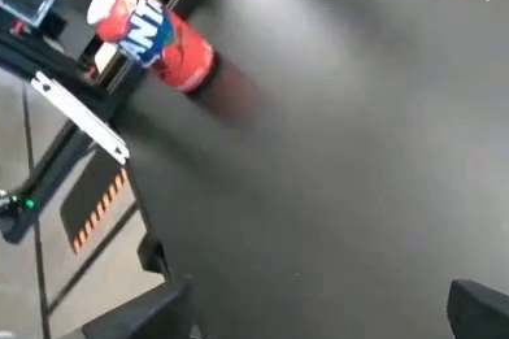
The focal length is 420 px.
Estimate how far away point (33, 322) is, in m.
2.396
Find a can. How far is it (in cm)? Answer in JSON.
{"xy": [156, 39], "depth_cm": 42.7}
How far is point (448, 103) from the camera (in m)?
0.284
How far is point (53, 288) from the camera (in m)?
2.369
